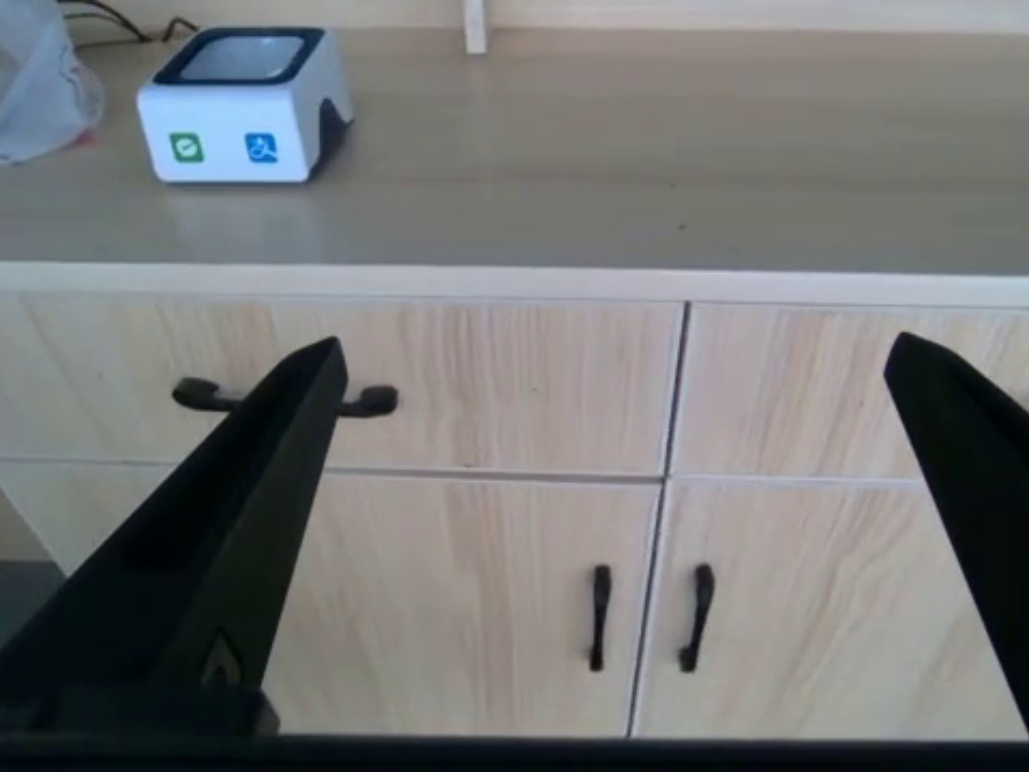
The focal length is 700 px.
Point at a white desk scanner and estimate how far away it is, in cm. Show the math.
Location: (245, 106)
Opposite edges: (138, 105), (350, 105)
Size in pixels = 350 - 138 = 212 px
True size ≈ 13.1 cm
Depth = focal length · true size / size in pixels = 700 · 13.1 / 212 = 43.3 cm
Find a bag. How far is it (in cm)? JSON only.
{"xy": [31, 97], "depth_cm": 47.0}
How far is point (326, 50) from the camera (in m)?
0.46
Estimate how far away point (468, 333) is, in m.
0.38
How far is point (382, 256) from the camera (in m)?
0.36
